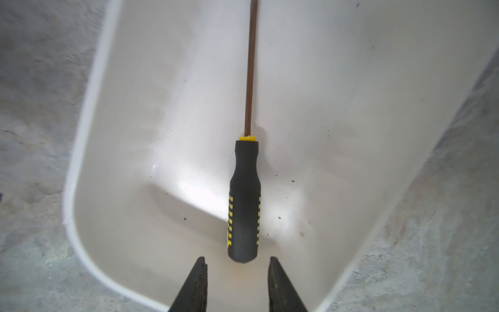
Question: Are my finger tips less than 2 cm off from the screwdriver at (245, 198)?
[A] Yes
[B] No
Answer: B

